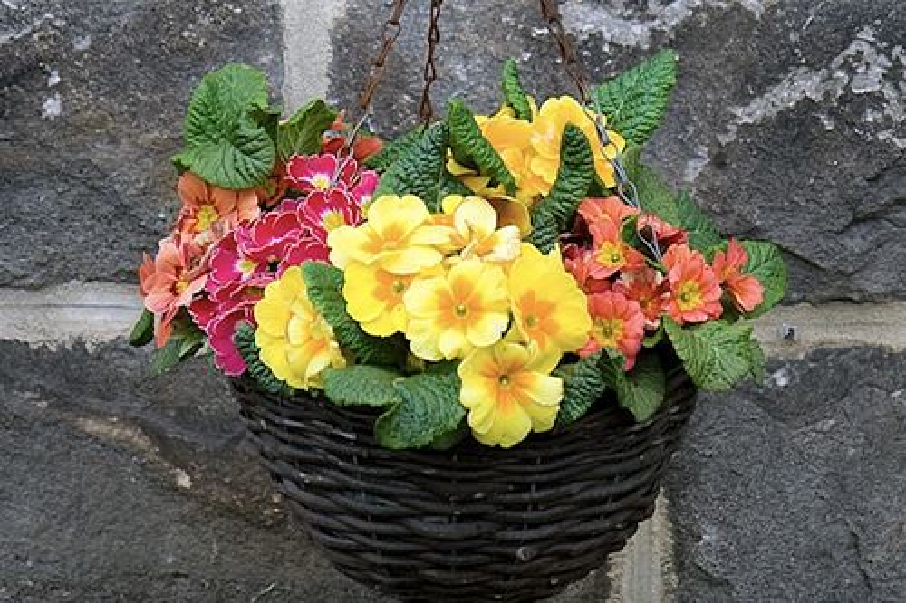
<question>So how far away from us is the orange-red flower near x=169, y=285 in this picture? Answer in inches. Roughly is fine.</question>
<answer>68 inches</answer>
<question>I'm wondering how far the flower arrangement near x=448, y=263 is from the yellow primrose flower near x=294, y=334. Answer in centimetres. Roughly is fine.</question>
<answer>11 centimetres</answer>
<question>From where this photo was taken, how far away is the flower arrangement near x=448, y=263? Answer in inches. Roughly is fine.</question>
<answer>63 inches</answer>
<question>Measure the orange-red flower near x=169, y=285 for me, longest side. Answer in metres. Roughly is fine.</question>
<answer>0.08 metres</answer>
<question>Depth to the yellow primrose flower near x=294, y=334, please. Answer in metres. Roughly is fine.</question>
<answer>1.61 metres</answer>
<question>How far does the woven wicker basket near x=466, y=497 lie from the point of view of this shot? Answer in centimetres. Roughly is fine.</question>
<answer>161 centimetres</answer>
